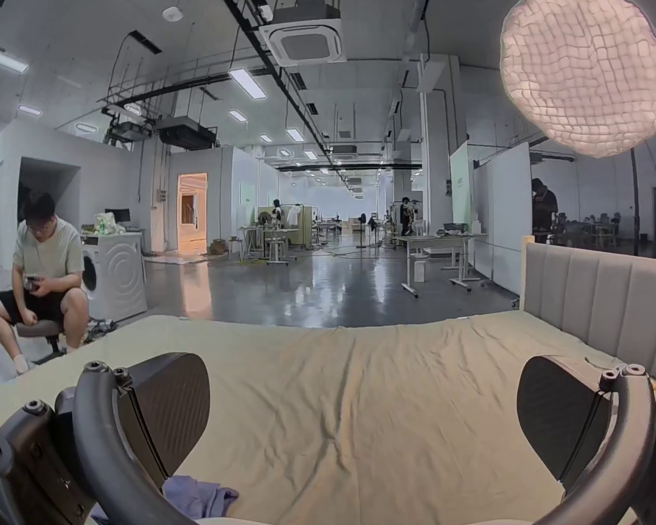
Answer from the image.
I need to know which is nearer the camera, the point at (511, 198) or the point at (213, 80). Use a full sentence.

The point at (511, 198) and the point at (213, 80) differ in depth, and the closer of them is the point at (511, 198).

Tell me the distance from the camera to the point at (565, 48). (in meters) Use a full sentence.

The distance between the lens and the point at (565, 48) is 0.57 metres.

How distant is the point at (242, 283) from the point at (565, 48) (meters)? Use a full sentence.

A straight line from the point at (565, 48) to the point at (242, 283) would be 4.57 metres long.

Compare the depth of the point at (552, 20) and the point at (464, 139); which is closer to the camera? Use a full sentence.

In this photo, of the point at (552, 20) and the point at (464, 139), the one closer to the camera is the point at (552, 20).

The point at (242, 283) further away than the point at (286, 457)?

yes

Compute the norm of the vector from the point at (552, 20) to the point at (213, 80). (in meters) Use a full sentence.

The distance separating the point at (552, 20) and the point at (213, 80) is roughly 5.59 metres.

